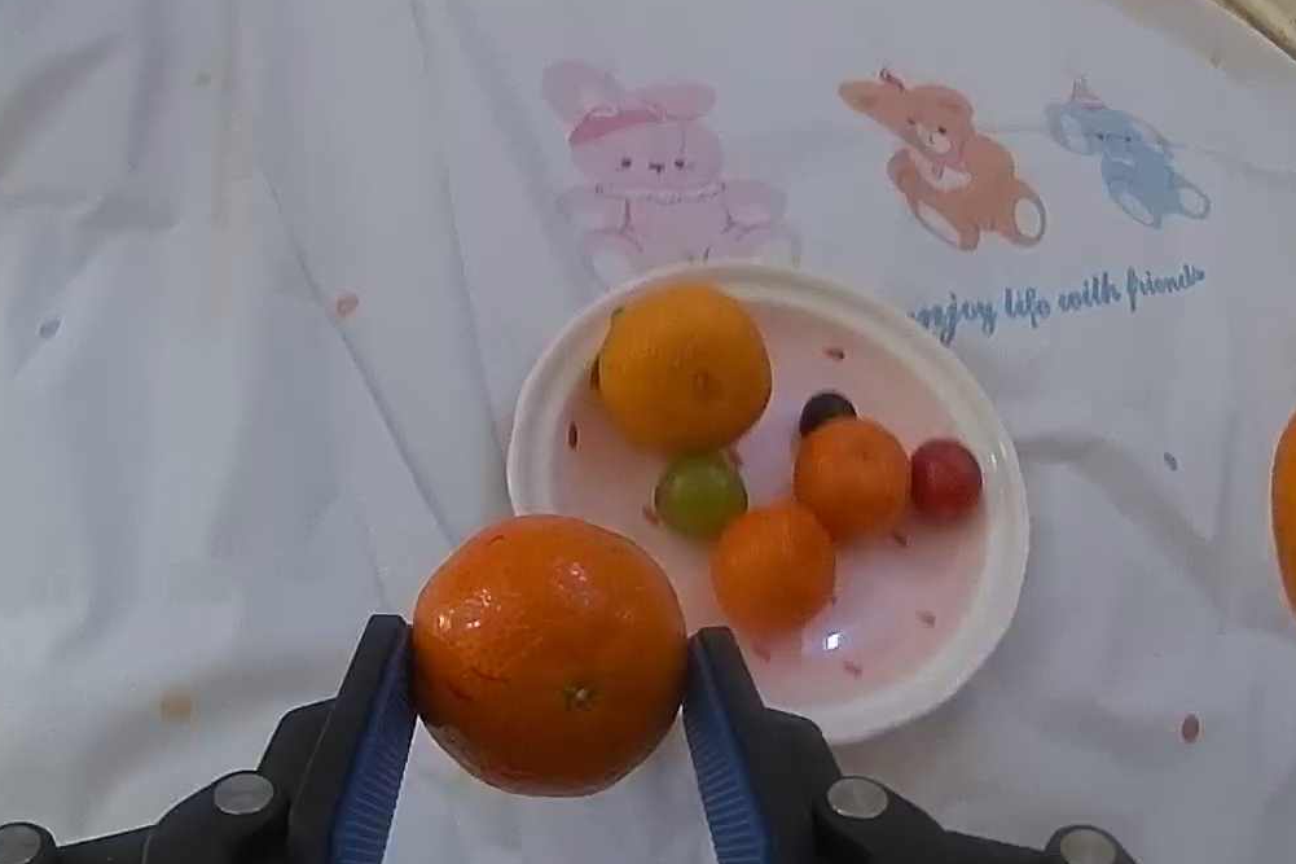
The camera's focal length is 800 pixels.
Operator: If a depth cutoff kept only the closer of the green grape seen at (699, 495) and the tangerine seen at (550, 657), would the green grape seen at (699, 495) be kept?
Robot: no
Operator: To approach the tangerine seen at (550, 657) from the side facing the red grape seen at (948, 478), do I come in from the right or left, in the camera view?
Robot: right
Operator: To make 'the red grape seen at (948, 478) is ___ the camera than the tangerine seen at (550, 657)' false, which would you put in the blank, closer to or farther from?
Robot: closer to
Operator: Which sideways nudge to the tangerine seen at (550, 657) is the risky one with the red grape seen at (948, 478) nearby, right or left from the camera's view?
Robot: right
